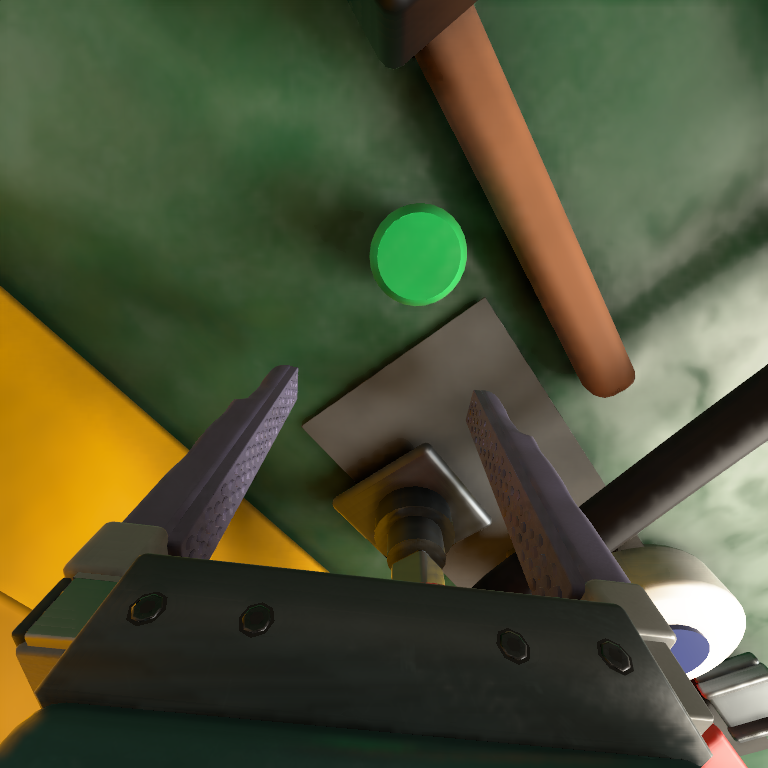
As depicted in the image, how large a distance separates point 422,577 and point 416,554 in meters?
0.013

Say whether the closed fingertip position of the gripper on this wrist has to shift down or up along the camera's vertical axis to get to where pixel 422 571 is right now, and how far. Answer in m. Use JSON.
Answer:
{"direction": "down", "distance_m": 0.080}

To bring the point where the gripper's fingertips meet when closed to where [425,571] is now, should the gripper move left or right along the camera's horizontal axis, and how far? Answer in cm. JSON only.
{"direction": "right", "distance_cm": 1.9}

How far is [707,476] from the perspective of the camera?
0.146m

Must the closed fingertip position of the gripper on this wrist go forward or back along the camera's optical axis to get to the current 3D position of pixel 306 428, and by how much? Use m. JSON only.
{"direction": "forward", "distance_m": 0.034}

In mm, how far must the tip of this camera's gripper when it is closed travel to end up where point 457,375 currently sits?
44

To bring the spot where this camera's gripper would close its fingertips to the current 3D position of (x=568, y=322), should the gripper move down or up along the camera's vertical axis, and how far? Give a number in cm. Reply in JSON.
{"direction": "up", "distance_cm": 3.2}

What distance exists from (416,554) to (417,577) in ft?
0.039

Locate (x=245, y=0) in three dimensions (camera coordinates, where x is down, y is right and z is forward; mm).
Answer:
(-142, -51, 133)

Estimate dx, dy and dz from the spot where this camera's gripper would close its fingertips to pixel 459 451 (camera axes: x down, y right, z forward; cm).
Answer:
(3.4, 4.4, 3.9)

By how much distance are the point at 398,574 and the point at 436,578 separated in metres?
0.018

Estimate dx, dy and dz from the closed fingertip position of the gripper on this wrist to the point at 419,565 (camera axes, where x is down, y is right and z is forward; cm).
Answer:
(7.9, 1.6, -0.4)

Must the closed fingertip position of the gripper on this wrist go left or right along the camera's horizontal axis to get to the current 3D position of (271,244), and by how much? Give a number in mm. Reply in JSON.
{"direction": "left", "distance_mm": 53}

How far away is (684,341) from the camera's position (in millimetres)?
183

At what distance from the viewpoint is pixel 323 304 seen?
0.584 feet

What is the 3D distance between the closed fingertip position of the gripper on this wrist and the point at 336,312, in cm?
4.9

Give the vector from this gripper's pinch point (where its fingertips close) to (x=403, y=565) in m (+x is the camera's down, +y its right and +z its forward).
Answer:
(0.082, 0.009, 0.002)

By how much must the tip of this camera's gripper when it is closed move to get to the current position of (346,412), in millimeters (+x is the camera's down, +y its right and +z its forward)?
(11, -21, 30)

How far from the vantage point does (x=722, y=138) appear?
0.148m

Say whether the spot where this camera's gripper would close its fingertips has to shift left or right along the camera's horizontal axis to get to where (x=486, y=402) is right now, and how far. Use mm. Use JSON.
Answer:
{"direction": "right", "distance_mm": 44}
